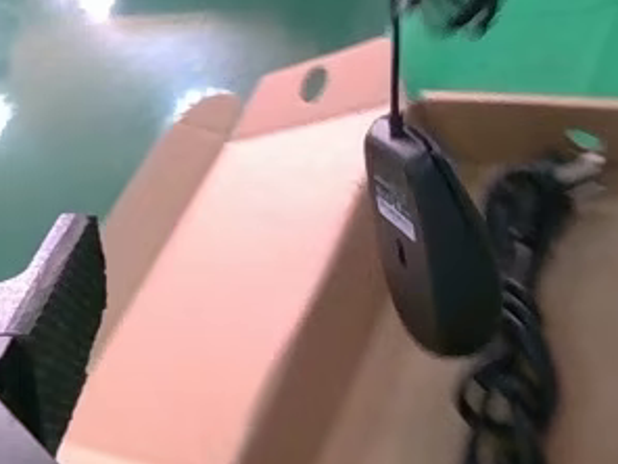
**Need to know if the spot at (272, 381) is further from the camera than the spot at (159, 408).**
no

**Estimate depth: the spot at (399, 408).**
Roughly 42.7 centimeters.

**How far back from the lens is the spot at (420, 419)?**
42.0 centimeters.

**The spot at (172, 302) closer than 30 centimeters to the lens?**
no

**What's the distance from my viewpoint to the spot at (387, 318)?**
45.6 centimeters, roughly.

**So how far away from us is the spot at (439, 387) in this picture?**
42.5 centimeters.

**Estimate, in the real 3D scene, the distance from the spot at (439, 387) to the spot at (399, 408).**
roughly 2.1 centimeters

